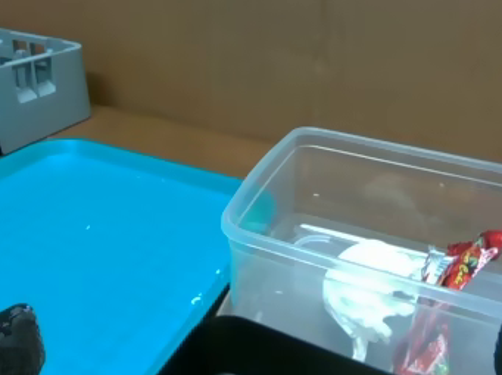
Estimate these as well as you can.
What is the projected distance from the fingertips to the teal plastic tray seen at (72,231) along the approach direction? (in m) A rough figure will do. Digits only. 0.29
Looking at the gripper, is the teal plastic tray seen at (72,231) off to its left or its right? left
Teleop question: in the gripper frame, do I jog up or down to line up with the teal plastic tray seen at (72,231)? down
